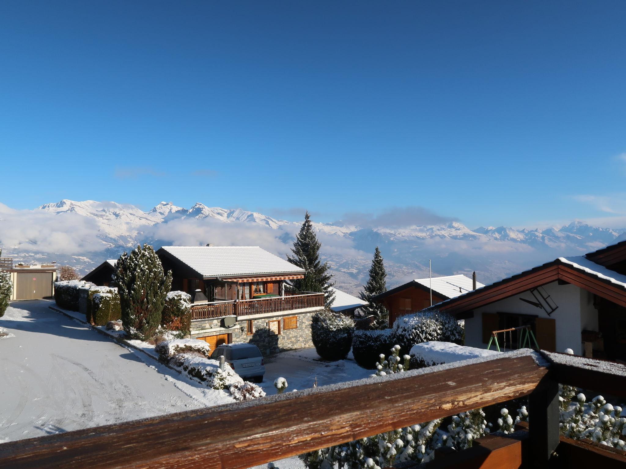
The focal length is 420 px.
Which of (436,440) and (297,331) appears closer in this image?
(436,440)

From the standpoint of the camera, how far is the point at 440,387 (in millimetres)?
1532

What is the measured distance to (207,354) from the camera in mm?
18578

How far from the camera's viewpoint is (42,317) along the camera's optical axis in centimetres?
2650

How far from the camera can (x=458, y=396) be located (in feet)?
5.06

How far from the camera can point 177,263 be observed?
29.6 meters

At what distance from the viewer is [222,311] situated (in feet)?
83.6

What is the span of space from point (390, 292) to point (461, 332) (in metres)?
13.9

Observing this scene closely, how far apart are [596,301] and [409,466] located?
14161 mm

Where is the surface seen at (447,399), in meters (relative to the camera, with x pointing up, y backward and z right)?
(-0.60, -1.51, 0.49)

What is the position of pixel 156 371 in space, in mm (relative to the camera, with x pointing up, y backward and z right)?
(-5181, -15742, -5895)

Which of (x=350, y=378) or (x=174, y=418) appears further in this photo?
(x=350, y=378)

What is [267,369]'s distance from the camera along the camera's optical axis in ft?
72.6

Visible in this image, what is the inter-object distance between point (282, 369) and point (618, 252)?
51.3 ft

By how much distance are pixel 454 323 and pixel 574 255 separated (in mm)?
4529

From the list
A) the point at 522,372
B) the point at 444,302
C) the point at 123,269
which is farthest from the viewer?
the point at 123,269

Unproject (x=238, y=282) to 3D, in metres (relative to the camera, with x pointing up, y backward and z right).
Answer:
(-3.18, -27.73, -4.96)

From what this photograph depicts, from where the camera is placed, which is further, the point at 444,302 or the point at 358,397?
the point at 444,302

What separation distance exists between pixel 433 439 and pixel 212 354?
1670 cm

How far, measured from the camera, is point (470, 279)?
36500mm

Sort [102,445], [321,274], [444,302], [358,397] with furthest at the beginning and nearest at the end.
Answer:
1. [321,274]
2. [444,302]
3. [358,397]
4. [102,445]

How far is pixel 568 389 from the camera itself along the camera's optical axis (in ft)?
16.4

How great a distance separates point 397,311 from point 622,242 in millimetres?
18775
